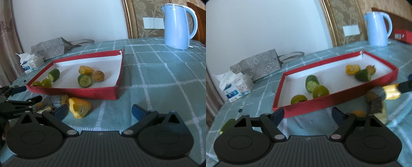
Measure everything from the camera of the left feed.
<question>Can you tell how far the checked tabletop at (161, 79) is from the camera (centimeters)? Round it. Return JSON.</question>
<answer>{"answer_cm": 20}</answer>
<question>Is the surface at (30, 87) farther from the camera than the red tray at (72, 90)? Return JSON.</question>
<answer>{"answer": true}</answer>
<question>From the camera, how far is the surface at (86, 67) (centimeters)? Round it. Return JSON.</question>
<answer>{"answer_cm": 27}</answer>
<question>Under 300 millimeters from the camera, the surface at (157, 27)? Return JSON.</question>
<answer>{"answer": false}</answer>
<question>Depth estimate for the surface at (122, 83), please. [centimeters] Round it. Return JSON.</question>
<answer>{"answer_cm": 23}</answer>
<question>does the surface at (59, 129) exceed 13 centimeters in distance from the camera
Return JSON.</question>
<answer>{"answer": false}</answer>
